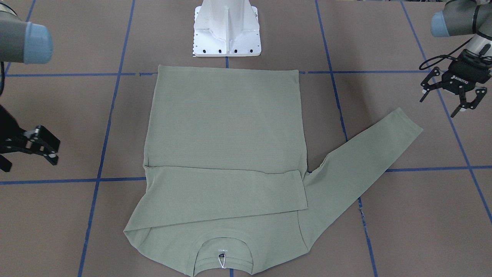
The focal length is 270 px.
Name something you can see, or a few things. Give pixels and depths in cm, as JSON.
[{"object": "green long-sleeve shirt", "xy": [230, 191], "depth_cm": 80.8}]
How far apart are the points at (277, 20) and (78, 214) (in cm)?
101.7
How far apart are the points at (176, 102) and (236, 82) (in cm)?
22.7
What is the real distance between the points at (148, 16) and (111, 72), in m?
0.313
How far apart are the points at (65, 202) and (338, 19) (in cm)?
122.2
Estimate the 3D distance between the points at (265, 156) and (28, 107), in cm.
81.6
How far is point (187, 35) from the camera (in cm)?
106.9
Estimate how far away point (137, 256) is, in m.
0.728
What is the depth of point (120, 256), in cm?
72.5
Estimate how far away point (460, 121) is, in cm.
96.1
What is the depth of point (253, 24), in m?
1.058
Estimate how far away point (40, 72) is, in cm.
96.5
